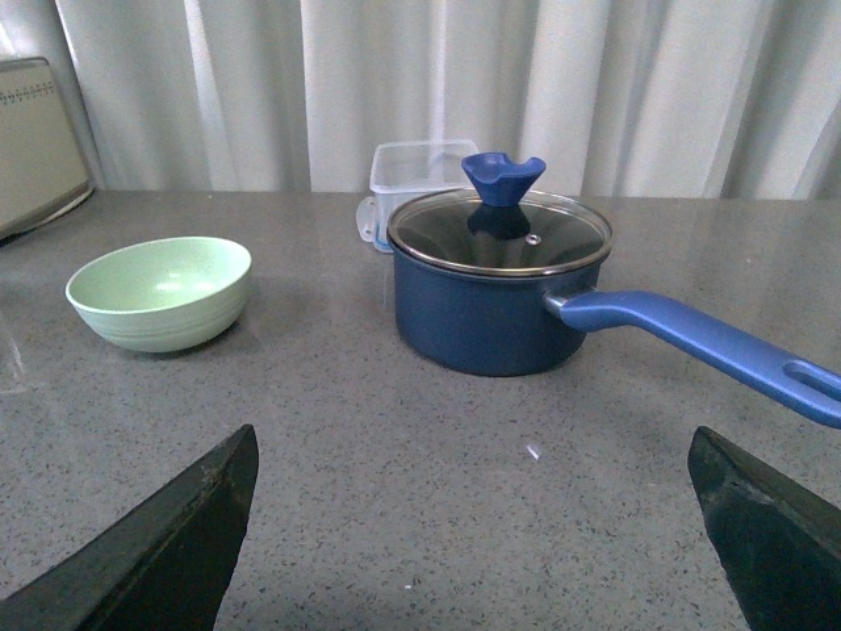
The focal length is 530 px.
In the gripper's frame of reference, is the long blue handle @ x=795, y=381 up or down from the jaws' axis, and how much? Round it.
Move the gripper 7 cm down.

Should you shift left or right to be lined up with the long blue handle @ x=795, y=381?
Pretty sure it's right.

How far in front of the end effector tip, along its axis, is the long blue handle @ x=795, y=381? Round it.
Around 11 cm to go.

